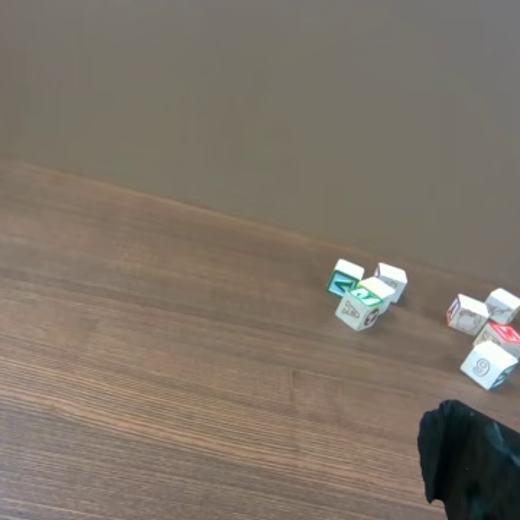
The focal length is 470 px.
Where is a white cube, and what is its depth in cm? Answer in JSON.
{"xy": [490, 363], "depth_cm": 41.8}
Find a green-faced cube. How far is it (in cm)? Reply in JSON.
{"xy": [361, 305], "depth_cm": 45.0}
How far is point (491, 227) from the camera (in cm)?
60.6
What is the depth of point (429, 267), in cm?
63.3
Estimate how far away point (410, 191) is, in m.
0.592
